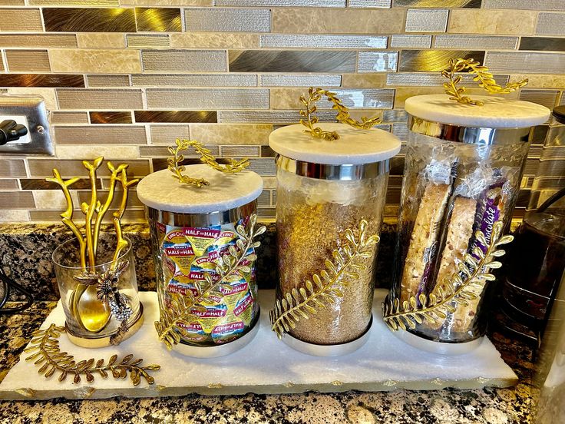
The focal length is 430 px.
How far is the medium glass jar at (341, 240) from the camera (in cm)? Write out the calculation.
Edge pixels: (334, 123), (334, 355)
Actual span ≈ 30.5 cm
Apparent span = 355 − 123 = 232 px
Depth = focal length × actual span ÷ apparent span = 430 × 30.5 ÷ 232 = 56.5 cm
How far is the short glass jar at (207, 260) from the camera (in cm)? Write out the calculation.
Edge pixels: (196, 164), (223, 355)
Actual span ≈ 25.4 cm
Apparent span = √((223 − 196)² + (355 − 164)²) = 193 px
Depth = focal length × actual span ÷ apparent span = 430 × 25.4 ÷ 193 = 56.6 cm
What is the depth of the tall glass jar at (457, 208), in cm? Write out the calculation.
Edge pixels: (478, 95), (452, 353)
Actual span ≈ 34.2 cm
Apparent span = √((478 − 452)² + (353 − 95)²) = 259 px
Depth = focal length × actual span ÷ apparent span = 430 × 34.2 ÷ 259 = 56.8 cm
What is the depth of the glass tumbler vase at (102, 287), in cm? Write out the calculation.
Edge pixels: (102, 237), (102, 347)
Actual span ≈ 15.9 cm
Apparent span = 347 − 237 = 110 px
Depth = focal length × actual span ÷ apparent span = 430 × 15.9 ÷ 110 = 62.2 cm
